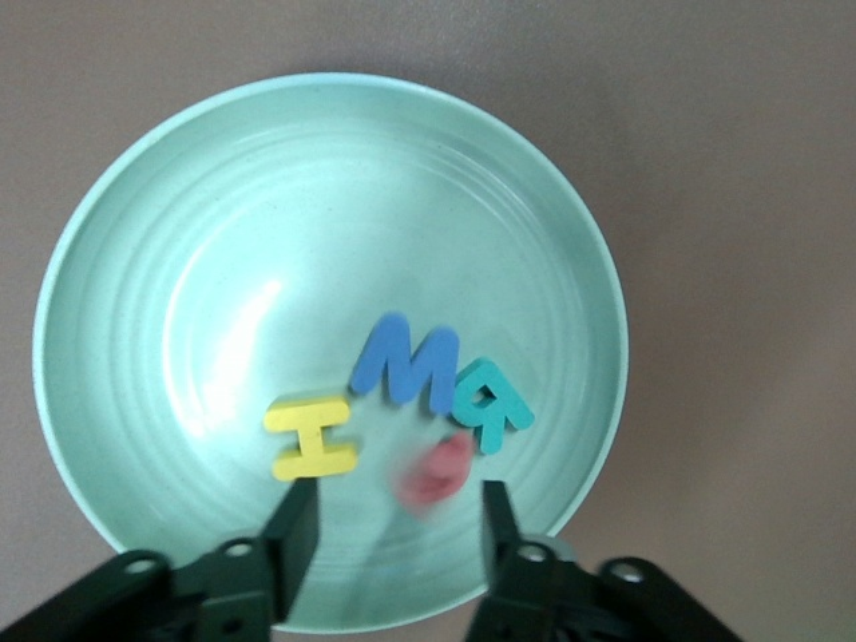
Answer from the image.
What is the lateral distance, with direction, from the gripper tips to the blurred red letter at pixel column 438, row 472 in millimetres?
right by 13 mm
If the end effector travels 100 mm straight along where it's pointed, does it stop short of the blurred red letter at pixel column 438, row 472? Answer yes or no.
no
